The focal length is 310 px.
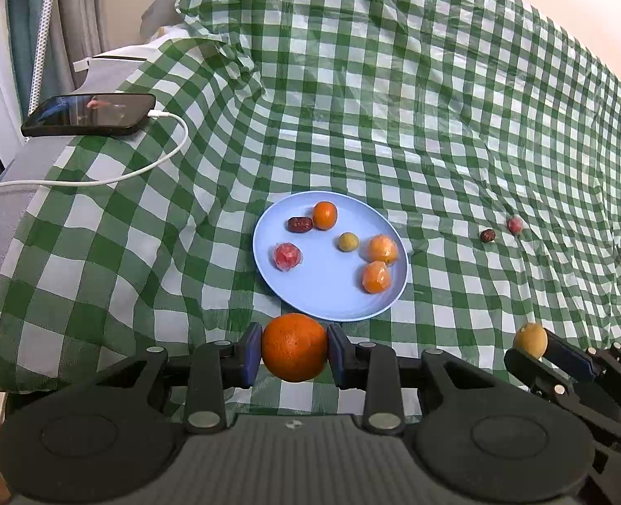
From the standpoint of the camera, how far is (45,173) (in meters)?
0.188

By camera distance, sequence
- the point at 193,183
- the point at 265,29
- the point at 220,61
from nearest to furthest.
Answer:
the point at 193,183
the point at 220,61
the point at 265,29

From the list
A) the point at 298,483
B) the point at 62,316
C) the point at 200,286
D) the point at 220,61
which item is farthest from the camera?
the point at 220,61

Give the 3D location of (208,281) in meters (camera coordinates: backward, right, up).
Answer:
(-0.326, -0.112, -0.032)

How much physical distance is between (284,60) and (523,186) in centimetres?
59.9

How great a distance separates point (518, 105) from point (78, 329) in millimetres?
886

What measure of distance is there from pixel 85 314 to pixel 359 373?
18.1 cm

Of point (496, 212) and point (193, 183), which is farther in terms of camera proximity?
point (496, 212)

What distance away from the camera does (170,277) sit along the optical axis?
278mm

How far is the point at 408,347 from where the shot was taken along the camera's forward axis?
335 mm

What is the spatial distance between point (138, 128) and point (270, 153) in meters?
0.262

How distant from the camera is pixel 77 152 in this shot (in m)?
0.216

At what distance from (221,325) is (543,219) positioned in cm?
68.5

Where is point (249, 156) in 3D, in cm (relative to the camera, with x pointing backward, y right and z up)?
(-46.3, -9.5, 15.3)

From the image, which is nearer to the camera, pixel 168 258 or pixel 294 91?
pixel 168 258

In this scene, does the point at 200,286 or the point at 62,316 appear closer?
the point at 62,316

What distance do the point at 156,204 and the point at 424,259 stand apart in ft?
1.156

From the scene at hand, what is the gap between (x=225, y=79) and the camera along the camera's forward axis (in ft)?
1.473

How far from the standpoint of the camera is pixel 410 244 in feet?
1.414

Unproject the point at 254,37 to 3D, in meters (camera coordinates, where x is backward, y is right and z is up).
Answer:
(-0.496, -0.106, 0.431)

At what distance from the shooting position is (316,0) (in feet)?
1.510

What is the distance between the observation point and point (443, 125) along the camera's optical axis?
0.592 m

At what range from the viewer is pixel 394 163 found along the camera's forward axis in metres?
0.545
